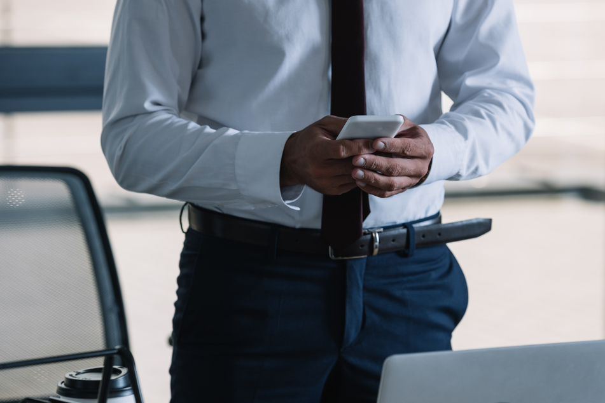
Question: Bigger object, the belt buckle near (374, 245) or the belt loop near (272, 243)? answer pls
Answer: the belt buckle

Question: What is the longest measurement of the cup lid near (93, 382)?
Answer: 0.08 m

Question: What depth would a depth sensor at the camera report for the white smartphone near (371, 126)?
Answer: 0.97 m

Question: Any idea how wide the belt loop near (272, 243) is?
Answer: 0.01 m

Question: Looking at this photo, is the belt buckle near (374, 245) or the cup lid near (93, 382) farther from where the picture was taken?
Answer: the belt buckle

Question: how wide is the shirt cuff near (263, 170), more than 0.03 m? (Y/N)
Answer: Y

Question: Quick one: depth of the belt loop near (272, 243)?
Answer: 1.16 m

